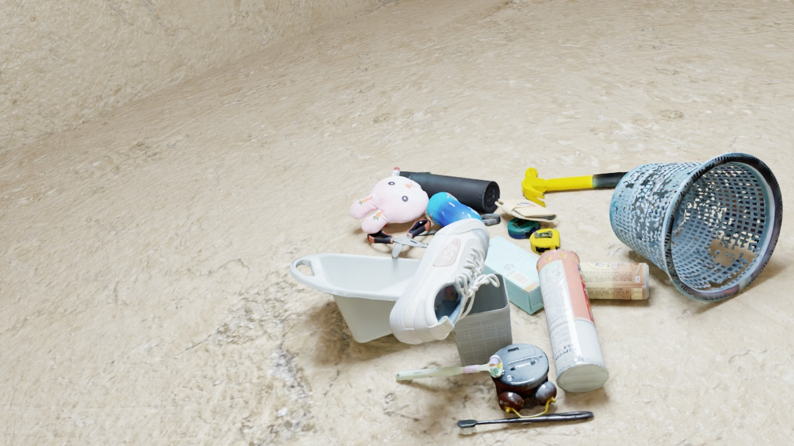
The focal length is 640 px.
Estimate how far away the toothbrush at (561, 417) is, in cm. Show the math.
Opposite edges: (460, 427), (594, 414)
True size parallel to the image plane ≈ 17.9 cm
Size in pixels = √((594 - 460)² + (427 - 414)²) = 135 px
Depth = focal length × true size / size in pixels = 640 × 17.9 / 135 = 84.9 cm
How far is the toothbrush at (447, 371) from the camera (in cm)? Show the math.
Opposite edges: (397, 373), (503, 369)
True size parallel to the image plane ≈ 15.2 cm
Size in pixels = √((503 - 397)² + (373 - 369)²) = 106 px
Depth = focal length × true size / size in pixels = 640 × 15.2 / 106 = 91.8 cm
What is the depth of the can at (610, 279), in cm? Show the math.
Opposite edges: (583, 280), (649, 280)
True size parallel to the image plane ≈ 10.5 cm
Size in pixels = 649 - 583 = 66 px
Depth = focal length × true size / size in pixels = 640 × 10.5 / 66 = 101.8 cm
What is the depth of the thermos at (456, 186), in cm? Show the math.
Opposite edges: (398, 174), (499, 188)
True size parallel to the image plane ≈ 21.9 cm
Size in pixels = √((499 - 398)² + (188 - 174)²) = 102 px
Depth = focal length × true size / size in pixels = 640 × 21.9 / 102 = 137.4 cm
